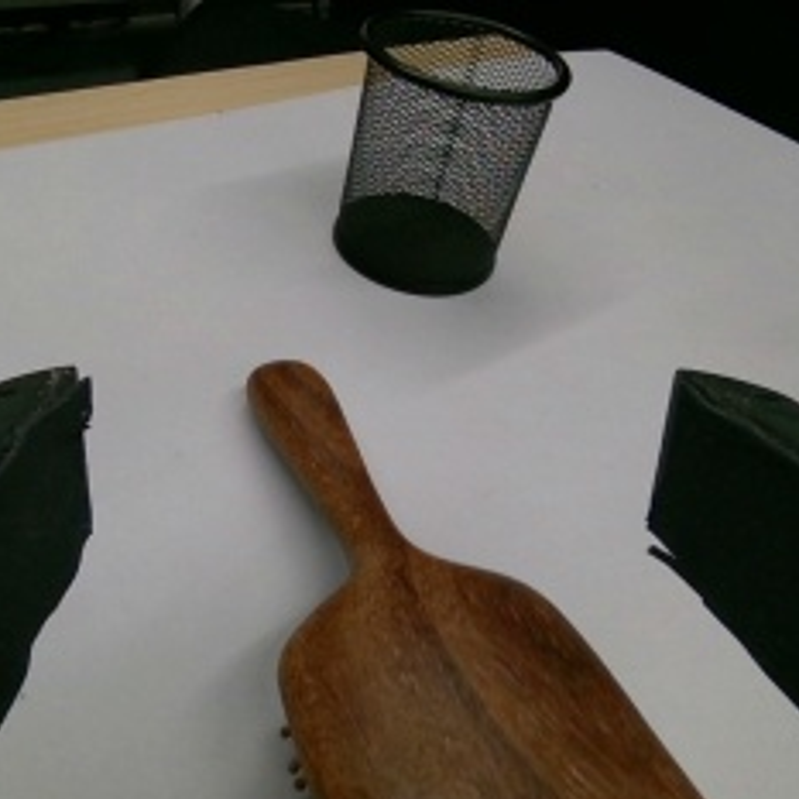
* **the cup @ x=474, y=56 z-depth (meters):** 0.34
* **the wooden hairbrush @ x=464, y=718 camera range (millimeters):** 169
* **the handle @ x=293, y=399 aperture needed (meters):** 0.02
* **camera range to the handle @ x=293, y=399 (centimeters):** 26
